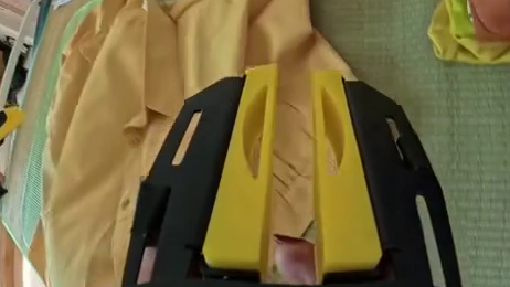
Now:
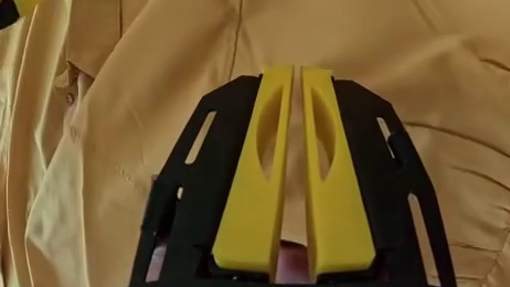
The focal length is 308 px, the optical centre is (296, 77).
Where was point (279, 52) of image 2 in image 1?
[283, 82]
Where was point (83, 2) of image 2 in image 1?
[153, 67]
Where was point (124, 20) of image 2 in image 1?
[180, 82]
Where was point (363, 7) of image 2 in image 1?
[331, 45]
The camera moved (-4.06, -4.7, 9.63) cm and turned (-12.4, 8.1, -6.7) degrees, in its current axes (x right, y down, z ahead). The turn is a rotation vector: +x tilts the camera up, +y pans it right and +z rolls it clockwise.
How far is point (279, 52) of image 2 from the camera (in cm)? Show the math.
In image 1: (283, 82)
Lens distortion: small
With the camera's turn undone = (283, 82) rotated by (12.4, -8.1, 6.7) degrees = (241, 10)
Disparity in y = 10 - 52 = -42 px
Pixels from centre = 10 - 77 = -67 px
Depth = (focal length * move down - pixels from centre * move ahead) / disparity = (308 * (-4.7) - (-67) * 9.63) / (-42) = (-1447.6 - (-645.21)) / (-42) = -802.39 / (-42) = 19.1 cm
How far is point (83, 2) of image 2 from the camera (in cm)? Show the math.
In image 1: (153, 67)
Lens distortion: too large to triangulate
Estimated depth ~ 23.8 cm
